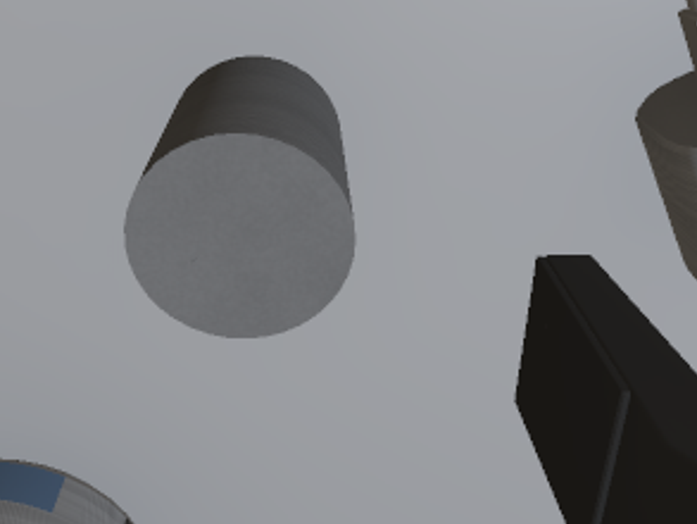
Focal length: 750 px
The depth at the spot at pixel (310, 108) is 11.7 cm.
Seen from the wrist camera, the cylinder at pixel (243, 203) is offset from the fingertips by 0.4 cm right.
To line up with the spot at pixel (310, 108), the gripper must shift right.
